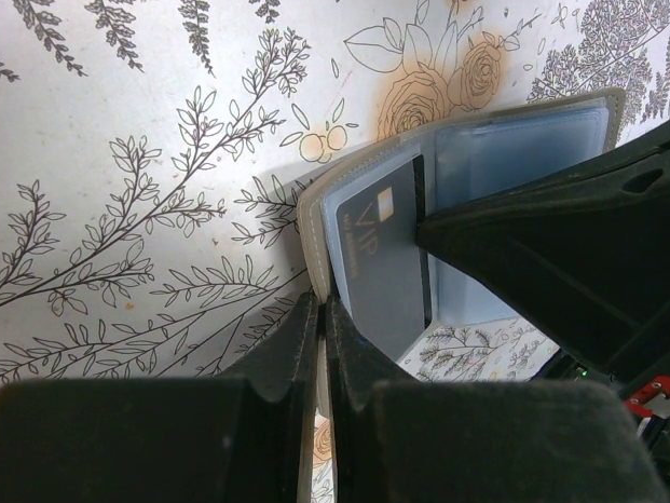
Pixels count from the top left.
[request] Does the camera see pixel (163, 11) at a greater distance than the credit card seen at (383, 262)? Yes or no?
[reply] No
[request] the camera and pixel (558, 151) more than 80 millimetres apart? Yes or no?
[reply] Yes
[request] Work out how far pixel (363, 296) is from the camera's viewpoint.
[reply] 15.6 centimetres
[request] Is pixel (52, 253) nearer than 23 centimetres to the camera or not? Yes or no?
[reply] Yes
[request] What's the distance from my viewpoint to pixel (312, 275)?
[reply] 13.7 centimetres
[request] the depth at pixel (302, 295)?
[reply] 14.0 centimetres
